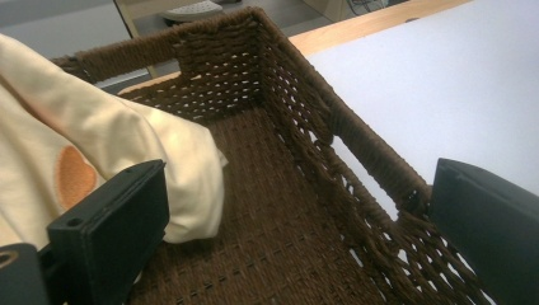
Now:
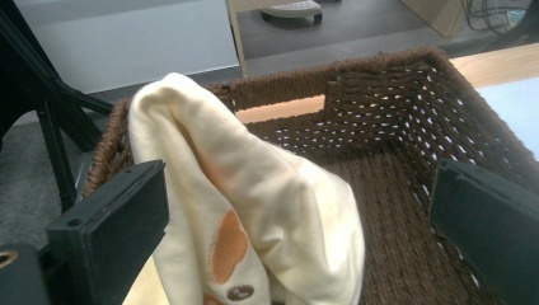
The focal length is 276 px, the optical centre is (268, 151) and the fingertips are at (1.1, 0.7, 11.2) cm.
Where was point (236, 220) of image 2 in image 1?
[78, 155]
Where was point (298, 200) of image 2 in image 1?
[136, 131]
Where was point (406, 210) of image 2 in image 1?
[270, 147]
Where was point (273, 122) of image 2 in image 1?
[138, 91]
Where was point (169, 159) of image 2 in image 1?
out of view
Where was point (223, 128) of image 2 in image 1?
[32, 67]
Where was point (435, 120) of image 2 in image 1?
[277, 68]
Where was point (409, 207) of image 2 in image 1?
[273, 144]
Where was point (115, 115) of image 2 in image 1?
out of view
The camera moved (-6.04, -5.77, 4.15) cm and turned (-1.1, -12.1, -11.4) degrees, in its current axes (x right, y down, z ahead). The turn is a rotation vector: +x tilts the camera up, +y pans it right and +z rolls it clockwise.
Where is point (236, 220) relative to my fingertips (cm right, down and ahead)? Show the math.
Same point in image 1: (78, 155)
Lens distortion: small
Corrected for the turn = (78, 155) rotated by (1.1, 12.1, 11.4) degrees = (157, 121)
Shift in y = 121 - 220 = -99 px
Pixels from centre = 121 - 151 = -30 px
Depth = (focal length · move down - pixels from centre · move ahead) / shift = (276 · (-5.77) - (-30) · 4.15) / (-99) = (-1592.52 - (-124.5)) / (-99) = -1468.02 / (-99) = 14.8 cm
Right of the camera = (x - centre x) · depth / focal length = (236 - 268) · 14.8 / 276 = -1.7 cm
Down from the camera = (y - centre y) · depth / focal length = (220 - 151) · 14.8 / 276 = 3.7 cm
Offset = (right, down, depth) - fingertips = (-1.7, 3.7, 14.8) - (1.1, 0.7, 11.2) = (-2.8, 3.0, 3.6) cm
If I closed now, would that point be between the fingertips? no
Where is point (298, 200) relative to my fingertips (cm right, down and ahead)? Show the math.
Same point in image 1: (136, 131)
Lens distortion: small
Corrected for the turn = (136, 131) rotated by (1.1, 12.1, 11.4) degrees = (208, 109)
Shift in y = 109 - 200 = -91 px
Pixels from centre = 109 - 151 = -42 px
Depth = (focal length · move down - pixels from centre · move ahead) / shift = (276 · (-5.77) - (-42) · 4.15) / (-91) = (-1592.52 - (-174.3)) / (-91) = -1418.22 / (-91) = 15.6 cm
Right of the camera = (x - centre x) · depth / focal length = (298 - 268) · 15.6 / 276 = 1.7 cm
Down from the camera = (y - centre y) · depth / focal length = (200 - 151) · 15.6 / 276 = 2.8 cm
Offset = (right, down, depth) - fingertips = (1.7, 2.8, 15.6) - (1.1, 0.7, 11.2) = (0.6, 2.1, 4.4) cm
If I closed now, would that point be between the fingertips? no
